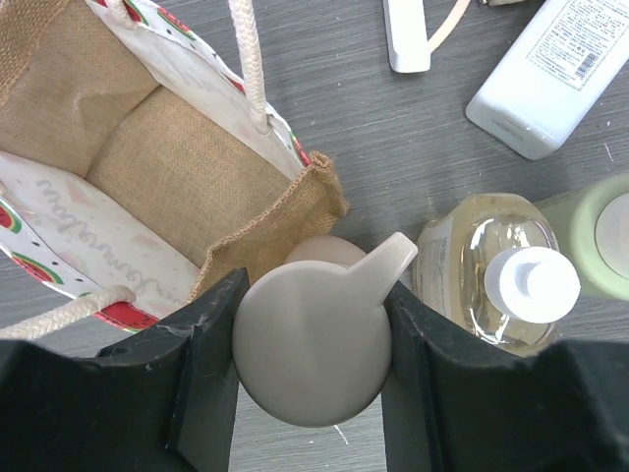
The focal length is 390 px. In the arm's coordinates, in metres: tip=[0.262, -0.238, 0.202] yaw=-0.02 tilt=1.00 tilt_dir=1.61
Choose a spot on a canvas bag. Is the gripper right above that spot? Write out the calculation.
Canvas bag: pixel (153, 179)
Going straight down, the gripper lands at: (308, 282)
Error right in the image ≈ -0.165 m
Error up in the image ≈ 0.093 m
Image right, in the arm's axes = (cos(yaw), sin(yaw)) = (cos(-0.02), sin(-0.02)) = (1.000, -0.020)
Image up, in the arm's axes = (-sin(yaw), cos(yaw)) = (0.020, 1.000)
Move = error right · image right + error up · image up = -0.165 · (1.000, -0.020) + 0.093 · (0.020, 1.000) = (-0.163, 0.096) m
Target = tip + move = (0.262, -0.238) + (-0.163, 0.096) = (0.099, -0.142) m
Length of the move = √((-0.163)² + 0.096²) = 0.189 m
Lined up (within 0.02 m)? 0.189 ≥ 0.02, so no
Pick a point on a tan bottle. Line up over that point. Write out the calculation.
Tan bottle: pixel (489, 270)
Going straight down, the gripper lands at: (308, 282)
Error right in the image ≈ 0.076 m
Error up in the image ≈ 0.006 m
Image right, in the arm's axes = (cos(yaw), sin(yaw)) = (cos(-0.02), sin(-0.02)) = (1.000, -0.020)
Image up, in the arm's axes = (-sin(yaw), cos(yaw)) = (0.020, 1.000)
Move = error right · image right + error up · image up = 0.076 · (1.000, -0.020) + 0.006 · (0.020, 1.000) = (0.076, 0.004) m
Target = tip + move = (0.262, -0.238) + (0.076, 0.004) = (0.338, -0.234) m
Length of the move = √(0.076² + 0.004²) = 0.076 m
Lined up before moving (within 0.02 m)? 0.076 ≥ 0.02, so no
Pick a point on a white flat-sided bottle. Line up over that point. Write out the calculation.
White flat-sided bottle: pixel (564, 59)
Going straight down, the gripper lands at: (308, 282)
Error right in the image ≈ 0.177 m
Error up in the image ≈ 0.167 m
Image right, in the arm's axes = (cos(yaw), sin(yaw)) = (cos(-0.02), sin(-0.02)) = (1.000, -0.020)
Image up, in the arm's axes = (-sin(yaw), cos(yaw)) = (0.020, 1.000)
Move = error right · image right + error up · image up = 0.177 · (1.000, -0.020) + 0.167 · (0.020, 1.000) = (0.180, 0.163) m
Target = tip + move = (0.262, -0.238) + (0.180, 0.163) = (0.442, -0.075) m
Length of the move = √(0.180² + 0.163²) = 0.243 m
Lined up before moving (within 0.02 m)? 0.243 ≥ 0.02, so no
